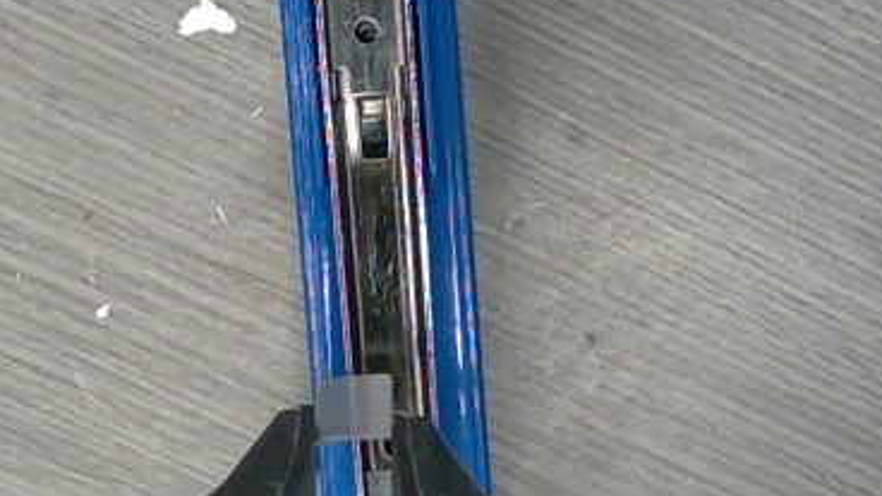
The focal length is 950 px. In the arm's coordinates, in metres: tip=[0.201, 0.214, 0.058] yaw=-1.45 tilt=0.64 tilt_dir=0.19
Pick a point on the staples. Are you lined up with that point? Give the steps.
Staples: pixel (353, 410)
Where the gripper would land if lowered vertically: (354, 435)
Error right in the picture ≈ 0.000 m
Error up in the picture ≈ 0.004 m
Picture right, in the arm's axes = (cos(yaw), sin(yaw)) = (cos(-1.45), sin(-1.45)) = (0.121, -0.993)
Picture up, in the arm's axes = (-sin(yaw), cos(yaw)) = (0.993, 0.121)
Move = error right × picture right + error up × picture up = 0.000 × (0.121, -0.993) + 0.004 × (0.993, 0.121) = (0.004, 0.000) m
Target = tip + move = (0.201, 0.214) + (0.004, 0.000) = (0.205, 0.214) m
Distance to move = √(0.004² + 0.000²) = 0.004 m
Lined up (within 0.02 m)? 0.004 < 0.02, so yes
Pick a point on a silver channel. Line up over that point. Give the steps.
Silver channel: pixel (375, 250)
Where the gripper would land if lowered vertically: (354, 435)
Error right in the picture ≈ 0.002 m
Error up in the picture ≈ 0.027 m
Picture right, in the arm's axes = (cos(yaw), sin(yaw)) = (cos(-1.45), sin(-1.45)) = (0.121, -0.993)
Picture up, in the arm's axes = (-sin(yaw), cos(yaw)) = (0.993, 0.121)
Move = error right × picture right + error up × picture up = 0.002 × (0.121, -0.993) + 0.027 × (0.993, 0.121) = (0.027, 0.001) m
Target = tip + move = (0.201, 0.214) + (0.027, 0.001) = (0.228, 0.215) m
Distance to move = √(0.027² + 0.001²) = 0.027 m
Lined up before the move (within 0.02 m)? 0.027 ≥ 0.02, so no
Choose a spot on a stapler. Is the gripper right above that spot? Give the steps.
Stapler: pixel (363, 97)
Where the gripper would land if lowered vertically: (354, 435)
Error right in the picture ≈ 0.001 m
Error up in the picture ≈ 0.052 m
Picture right, in the arm's axes = (cos(yaw), sin(yaw)) = (cos(-1.45), sin(-1.45)) = (0.121, -0.993)
Picture up, in the arm's axes = (-sin(yaw), cos(yaw)) = (0.993, 0.121)
Move = error right × picture right + error up × picture up = 0.001 × (0.121, -0.993) + 0.052 × (0.993, 0.121) = (0.052, 0.005) m
Target = tip + move = (0.201, 0.214) + (0.052, 0.005) = (0.253, 0.219) m
Distance to move = √(0.052² + 0.005²) = 0.052 m
Lined up (within 0.02 m)? 0.052 ≥ 0.02, so no
